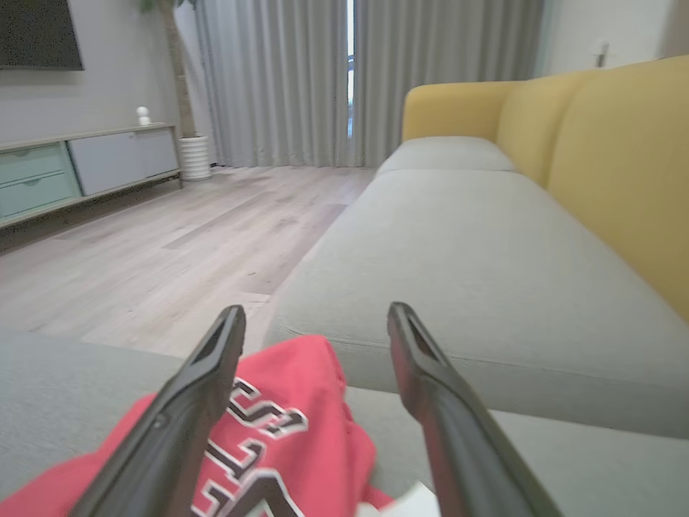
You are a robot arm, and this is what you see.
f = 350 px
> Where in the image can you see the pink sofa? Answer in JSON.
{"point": null}
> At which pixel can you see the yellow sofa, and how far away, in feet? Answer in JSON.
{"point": [640, 180], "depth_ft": 2.3}
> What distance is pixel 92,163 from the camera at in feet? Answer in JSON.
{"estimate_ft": 6.6}
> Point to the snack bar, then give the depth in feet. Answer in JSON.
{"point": null, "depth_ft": null}
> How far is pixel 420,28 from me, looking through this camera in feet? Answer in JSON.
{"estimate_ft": 9.9}
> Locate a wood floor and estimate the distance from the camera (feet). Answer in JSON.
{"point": [174, 236], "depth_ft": 5.8}
